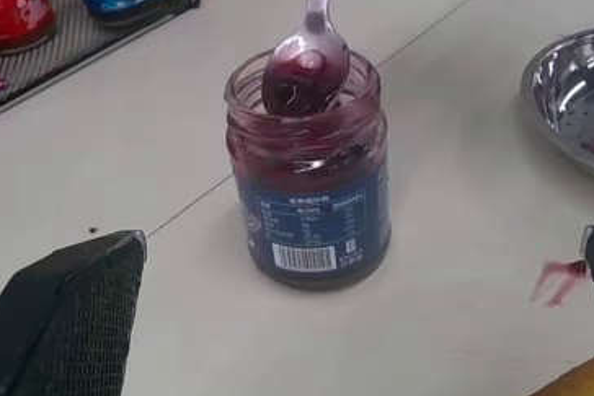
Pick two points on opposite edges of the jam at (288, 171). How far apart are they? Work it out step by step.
Real size: about 5.2 cm
Edges: (235, 174), (385, 167)
Size in the image = sqrt((385 - 235)^2 + (174 - 167)^2) = 150 px
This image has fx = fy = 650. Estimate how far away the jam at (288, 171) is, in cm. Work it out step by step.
Depth = focal length * real size / size in the image = 650 * 5.2 / 150 = 22.5 cm
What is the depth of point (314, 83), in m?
0.209
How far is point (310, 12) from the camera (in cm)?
21.4
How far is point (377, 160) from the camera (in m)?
0.225
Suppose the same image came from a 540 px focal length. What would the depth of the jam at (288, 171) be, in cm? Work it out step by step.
Depth = focal length * real size / size in the image = 540 * 5.2 / 150 = 18.7 cm
